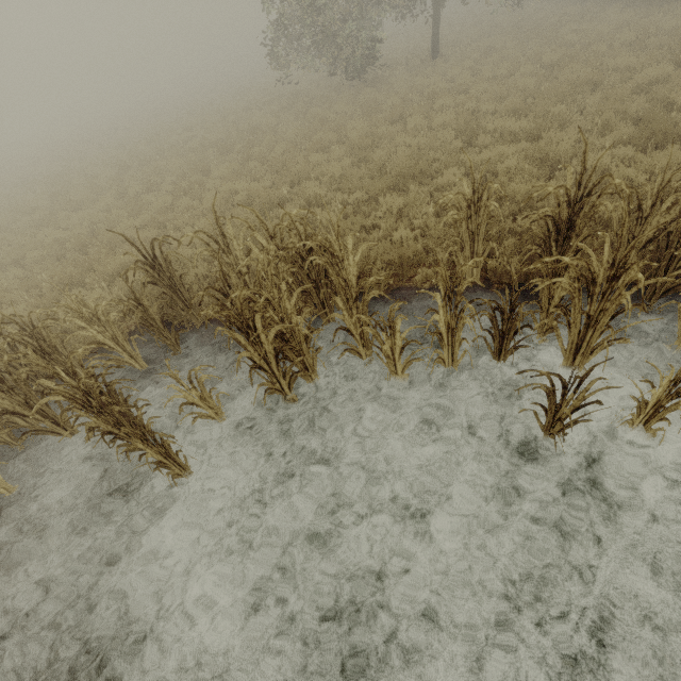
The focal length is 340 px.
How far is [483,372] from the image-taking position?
4.36m

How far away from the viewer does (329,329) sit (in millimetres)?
5539

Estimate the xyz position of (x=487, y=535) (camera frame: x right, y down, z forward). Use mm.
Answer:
(1390, 1841, 3211)

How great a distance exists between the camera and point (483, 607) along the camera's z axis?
9.49ft

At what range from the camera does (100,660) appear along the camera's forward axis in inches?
126

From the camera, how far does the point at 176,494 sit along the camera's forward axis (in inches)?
165

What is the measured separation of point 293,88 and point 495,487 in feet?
86.5

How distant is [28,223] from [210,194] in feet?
27.5

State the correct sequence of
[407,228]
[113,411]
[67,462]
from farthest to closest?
[407,228]
[67,462]
[113,411]

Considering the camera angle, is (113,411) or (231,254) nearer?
(113,411)

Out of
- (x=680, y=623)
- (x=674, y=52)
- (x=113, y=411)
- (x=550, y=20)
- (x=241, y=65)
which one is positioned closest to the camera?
(x=680, y=623)

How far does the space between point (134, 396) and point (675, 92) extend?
1294 cm

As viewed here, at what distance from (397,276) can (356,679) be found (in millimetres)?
5068

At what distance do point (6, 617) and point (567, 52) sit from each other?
758 inches

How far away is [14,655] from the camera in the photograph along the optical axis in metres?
3.35

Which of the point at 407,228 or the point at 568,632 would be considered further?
the point at 407,228

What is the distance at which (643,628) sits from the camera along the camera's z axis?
103 inches

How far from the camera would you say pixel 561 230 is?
4191 millimetres

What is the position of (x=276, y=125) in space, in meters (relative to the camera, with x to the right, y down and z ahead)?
(-3.05, -10.20, 16.12)

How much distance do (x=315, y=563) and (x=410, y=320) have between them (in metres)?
3.41

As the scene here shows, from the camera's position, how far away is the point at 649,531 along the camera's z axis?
297 centimetres

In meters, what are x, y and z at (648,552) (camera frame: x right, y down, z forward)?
(2.61, 1.80, 2.89)
